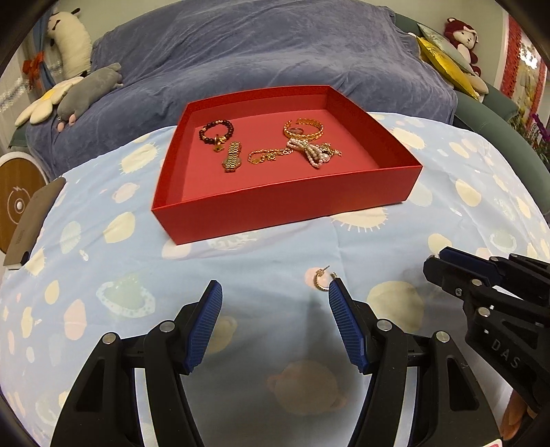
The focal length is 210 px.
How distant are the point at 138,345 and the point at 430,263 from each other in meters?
0.174

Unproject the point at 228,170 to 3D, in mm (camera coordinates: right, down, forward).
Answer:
(-54, -69, 233)

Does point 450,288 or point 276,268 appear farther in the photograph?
point 276,268

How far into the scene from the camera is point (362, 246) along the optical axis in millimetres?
172

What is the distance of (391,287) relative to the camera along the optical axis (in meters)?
0.150

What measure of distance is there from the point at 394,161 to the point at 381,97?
2.391 ft

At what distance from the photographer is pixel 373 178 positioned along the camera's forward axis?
0.531ft

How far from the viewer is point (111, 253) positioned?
0.171 meters

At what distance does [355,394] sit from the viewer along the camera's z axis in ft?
0.342

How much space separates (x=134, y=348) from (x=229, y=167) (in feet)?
0.673

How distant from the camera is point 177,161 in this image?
21.2 cm

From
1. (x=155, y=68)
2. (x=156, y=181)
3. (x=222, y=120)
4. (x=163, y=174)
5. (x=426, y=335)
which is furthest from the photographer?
(x=155, y=68)

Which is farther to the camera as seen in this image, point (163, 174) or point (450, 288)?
point (163, 174)

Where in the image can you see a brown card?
[33, 224]

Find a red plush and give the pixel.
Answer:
(462,38)

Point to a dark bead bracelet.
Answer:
(217, 132)

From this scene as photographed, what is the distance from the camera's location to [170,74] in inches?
26.81

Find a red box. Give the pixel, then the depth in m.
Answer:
(285, 213), 0.175 m

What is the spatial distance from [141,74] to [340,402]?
137.9 cm

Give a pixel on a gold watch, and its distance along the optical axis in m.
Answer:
[233,157], 0.240 m

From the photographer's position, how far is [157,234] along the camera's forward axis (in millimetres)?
186

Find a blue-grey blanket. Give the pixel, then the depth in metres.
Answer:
[275, 52], 0.734 metres

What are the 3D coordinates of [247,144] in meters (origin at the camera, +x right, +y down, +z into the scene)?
(-0.039, -0.116, 0.268)
